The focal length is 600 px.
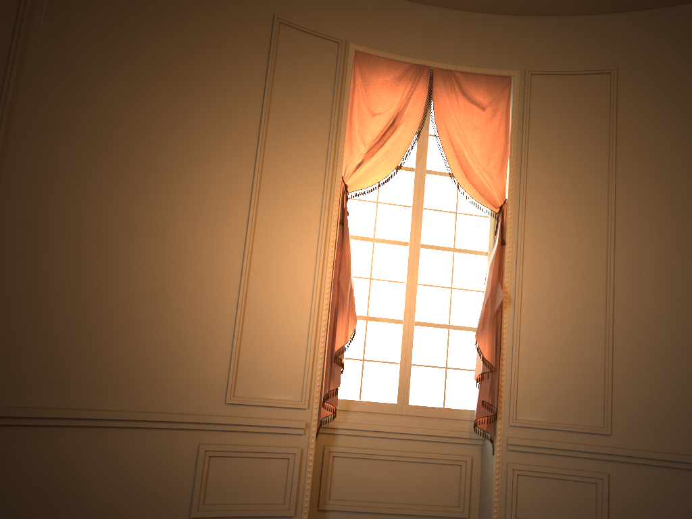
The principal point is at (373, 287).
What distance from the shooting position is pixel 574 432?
4.28 metres

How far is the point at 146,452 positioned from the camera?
362 cm

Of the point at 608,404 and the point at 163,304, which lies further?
the point at 608,404

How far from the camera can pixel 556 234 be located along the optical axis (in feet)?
15.0

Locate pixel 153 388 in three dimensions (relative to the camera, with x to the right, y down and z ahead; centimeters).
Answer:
(-135, 62, 368)

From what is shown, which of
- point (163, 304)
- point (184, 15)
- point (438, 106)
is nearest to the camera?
point (163, 304)

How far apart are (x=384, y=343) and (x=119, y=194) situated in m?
2.13

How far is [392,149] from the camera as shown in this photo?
4.60 meters

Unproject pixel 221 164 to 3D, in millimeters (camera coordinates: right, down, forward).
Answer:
(-1032, -835, 4078)

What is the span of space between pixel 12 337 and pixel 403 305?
262cm

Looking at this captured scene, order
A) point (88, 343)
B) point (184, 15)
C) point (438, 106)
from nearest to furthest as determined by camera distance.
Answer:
point (88, 343) → point (184, 15) → point (438, 106)

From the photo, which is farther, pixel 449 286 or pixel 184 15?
pixel 449 286

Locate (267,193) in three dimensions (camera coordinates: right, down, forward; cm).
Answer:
(-75, -66, 423)

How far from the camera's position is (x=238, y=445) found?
3.94 m

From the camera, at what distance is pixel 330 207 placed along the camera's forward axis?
174 inches

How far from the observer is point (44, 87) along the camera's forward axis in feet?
10.9

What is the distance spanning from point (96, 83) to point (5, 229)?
1.04 m

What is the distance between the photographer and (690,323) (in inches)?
165

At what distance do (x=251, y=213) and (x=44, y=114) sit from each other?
1.35 metres

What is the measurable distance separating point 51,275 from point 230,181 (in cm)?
130

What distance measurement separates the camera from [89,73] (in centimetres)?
353

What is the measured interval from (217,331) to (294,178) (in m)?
1.24
